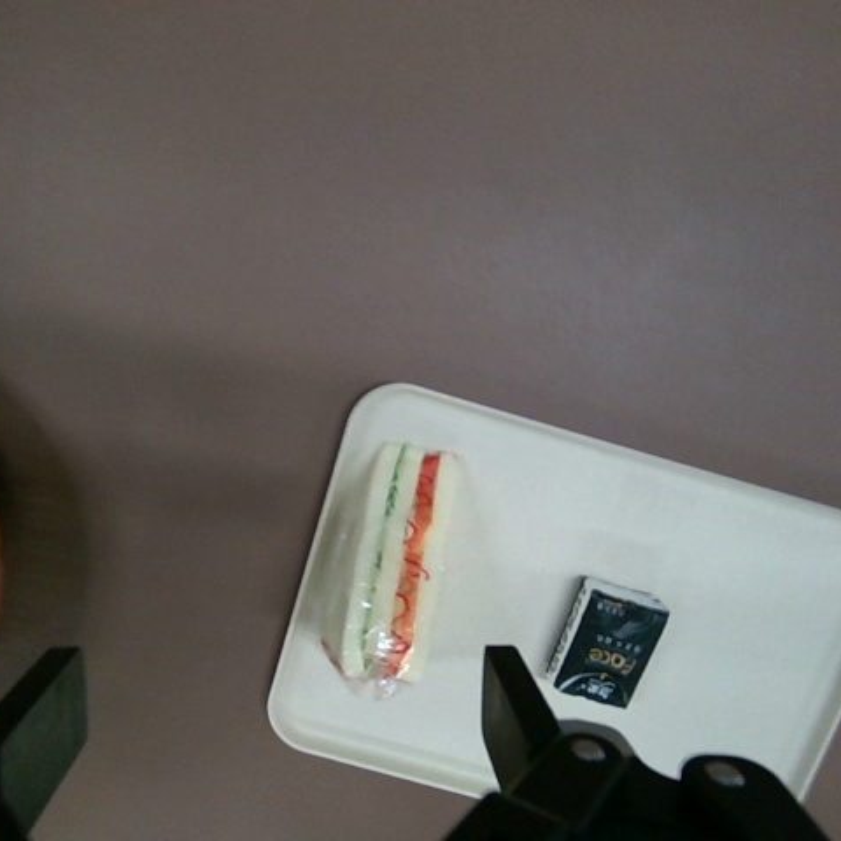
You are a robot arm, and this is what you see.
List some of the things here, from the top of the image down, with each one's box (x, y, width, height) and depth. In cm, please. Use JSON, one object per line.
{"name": "wrapped sandwich", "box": [322, 443, 135, 246], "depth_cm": 36.5}
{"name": "small black box", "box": [547, 576, 122, 132], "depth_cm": 44.0}

